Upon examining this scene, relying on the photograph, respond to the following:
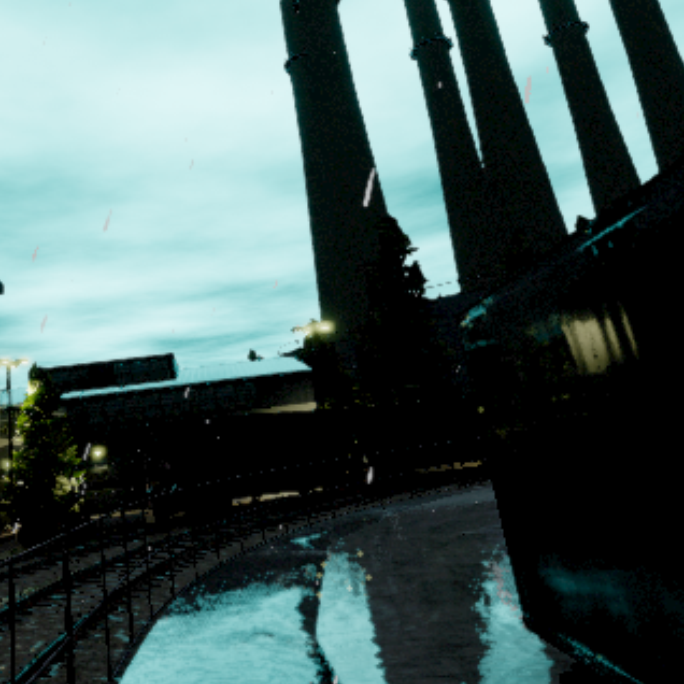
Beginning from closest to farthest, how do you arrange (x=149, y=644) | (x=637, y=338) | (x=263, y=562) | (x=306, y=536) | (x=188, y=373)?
(x=637, y=338)
(x=149, y=644)
(x=263, y=562)
(x=306, y=536)
(x=188, y=373)

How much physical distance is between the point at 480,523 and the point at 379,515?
735 centimetres

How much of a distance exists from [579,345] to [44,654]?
887 centimetres

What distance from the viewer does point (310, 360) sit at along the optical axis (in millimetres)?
65078

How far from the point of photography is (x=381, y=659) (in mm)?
9565

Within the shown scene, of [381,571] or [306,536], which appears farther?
[306,536]

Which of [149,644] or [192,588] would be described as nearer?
[149,644]

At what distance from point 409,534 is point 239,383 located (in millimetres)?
29232

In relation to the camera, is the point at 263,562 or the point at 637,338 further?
the point at 263,562

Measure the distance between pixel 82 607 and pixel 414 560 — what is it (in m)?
7.11

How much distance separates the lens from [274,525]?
2642cm

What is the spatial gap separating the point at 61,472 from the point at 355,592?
33249 millimetres

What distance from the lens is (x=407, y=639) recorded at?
10.3 meters

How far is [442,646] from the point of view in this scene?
994 cm

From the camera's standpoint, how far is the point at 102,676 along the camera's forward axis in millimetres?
9840

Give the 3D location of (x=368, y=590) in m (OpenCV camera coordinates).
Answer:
(0.33, 4.40, 13.70)

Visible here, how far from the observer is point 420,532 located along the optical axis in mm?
20805

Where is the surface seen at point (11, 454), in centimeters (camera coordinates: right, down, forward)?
(-2026, 701, 4072)

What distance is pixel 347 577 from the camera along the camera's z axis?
49.6 feet

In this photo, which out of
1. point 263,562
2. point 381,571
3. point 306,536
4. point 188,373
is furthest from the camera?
point 188,373

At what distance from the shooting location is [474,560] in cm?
1581

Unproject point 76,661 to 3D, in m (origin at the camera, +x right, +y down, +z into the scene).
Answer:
(-3.95, 4.64, 10.37)

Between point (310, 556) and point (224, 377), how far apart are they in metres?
30.2
